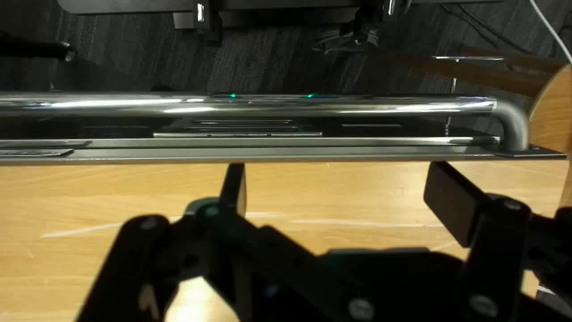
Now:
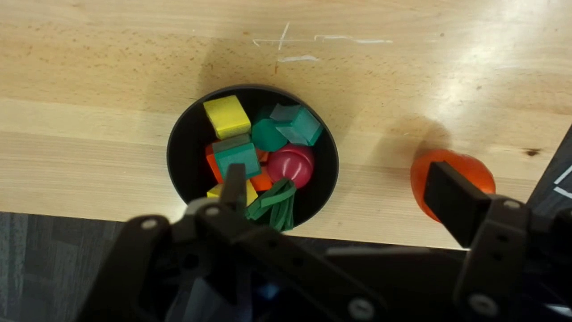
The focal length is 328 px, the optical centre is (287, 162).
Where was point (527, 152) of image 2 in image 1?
out of view
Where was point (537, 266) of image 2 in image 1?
on the gripper
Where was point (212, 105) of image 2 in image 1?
out of view
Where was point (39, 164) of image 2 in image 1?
out of view
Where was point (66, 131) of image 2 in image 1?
out of view
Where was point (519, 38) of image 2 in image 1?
hidden
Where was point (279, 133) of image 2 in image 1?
out of view
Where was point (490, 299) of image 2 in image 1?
on the gripper
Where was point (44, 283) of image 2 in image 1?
out of view
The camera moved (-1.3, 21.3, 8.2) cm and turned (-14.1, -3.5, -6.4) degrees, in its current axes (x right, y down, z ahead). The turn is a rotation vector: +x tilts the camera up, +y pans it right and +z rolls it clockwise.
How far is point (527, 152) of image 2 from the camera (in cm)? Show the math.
Same point in image 1: out of view, so can't triangulate
Estimated depth ≈ 38.6 cm
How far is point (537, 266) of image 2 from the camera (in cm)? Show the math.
Same point in image 1: it moves with the camera, so can't triangulate
Estimated depth ≈ 10.9 cm
